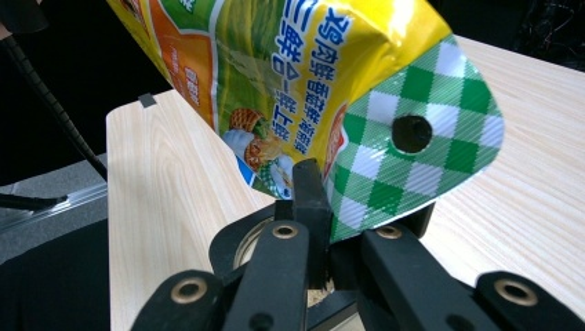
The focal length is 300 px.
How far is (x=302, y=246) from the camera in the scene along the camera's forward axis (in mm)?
66

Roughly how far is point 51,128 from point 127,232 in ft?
3.72

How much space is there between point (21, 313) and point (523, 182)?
51.4cm

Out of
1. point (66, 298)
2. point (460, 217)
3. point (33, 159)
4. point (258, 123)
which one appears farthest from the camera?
point (33, 159)

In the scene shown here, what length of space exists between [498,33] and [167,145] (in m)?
1.50

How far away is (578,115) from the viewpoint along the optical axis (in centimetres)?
33.1

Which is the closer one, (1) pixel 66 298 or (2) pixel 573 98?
(1) pixel 66 298

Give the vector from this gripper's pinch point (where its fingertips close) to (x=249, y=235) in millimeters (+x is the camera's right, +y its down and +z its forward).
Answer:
(-33, 33, 55)

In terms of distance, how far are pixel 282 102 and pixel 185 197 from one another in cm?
23.2

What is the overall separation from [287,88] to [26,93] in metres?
1.31

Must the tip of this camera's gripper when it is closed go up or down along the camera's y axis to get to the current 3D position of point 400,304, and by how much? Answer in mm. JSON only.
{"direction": "down", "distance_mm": 19}

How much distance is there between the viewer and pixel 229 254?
15.6cm

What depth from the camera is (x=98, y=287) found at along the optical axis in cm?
33.3

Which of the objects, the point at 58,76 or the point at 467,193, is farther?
the point at 58,76

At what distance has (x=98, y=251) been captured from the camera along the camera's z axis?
0.37 metres

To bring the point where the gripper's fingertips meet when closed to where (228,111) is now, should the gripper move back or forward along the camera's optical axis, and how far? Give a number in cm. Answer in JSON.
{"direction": "forward", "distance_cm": 5.4}

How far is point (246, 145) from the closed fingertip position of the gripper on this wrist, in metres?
0.07

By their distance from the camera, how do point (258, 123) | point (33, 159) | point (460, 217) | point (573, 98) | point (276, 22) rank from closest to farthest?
point (276, 22) < point (258, 123) < point (460, 217) < point (573, 98) < point (33, 159)

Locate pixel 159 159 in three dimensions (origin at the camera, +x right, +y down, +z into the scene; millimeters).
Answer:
(-163, -7, 367)

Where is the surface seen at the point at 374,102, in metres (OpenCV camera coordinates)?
(0.019, -0.015, 0.070)

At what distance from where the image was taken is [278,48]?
89mm

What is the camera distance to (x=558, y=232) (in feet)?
0.76

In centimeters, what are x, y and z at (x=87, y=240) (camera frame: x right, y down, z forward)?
(-26.4, 9.8, 38.4)

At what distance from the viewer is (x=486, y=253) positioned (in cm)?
22.7

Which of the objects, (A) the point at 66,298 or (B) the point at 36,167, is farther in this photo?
(B) the point at 36,167

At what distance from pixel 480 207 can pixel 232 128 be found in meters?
0.22

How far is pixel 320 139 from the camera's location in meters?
0.10
